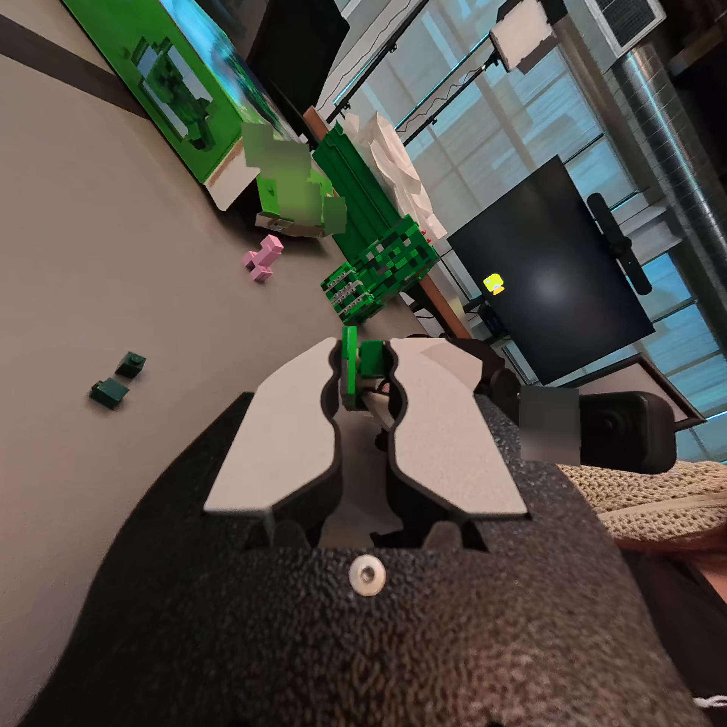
The camera is separated from point (x=469, y=438) by 8 cm.
The z-distance from the camera to point (x=481, y=380) is 21 cm.
Point (x=314, y=396) has a depth from the camera of 9 cm.
In camera coordinates, point (x=4, y=492) has a depth of 10 cm.
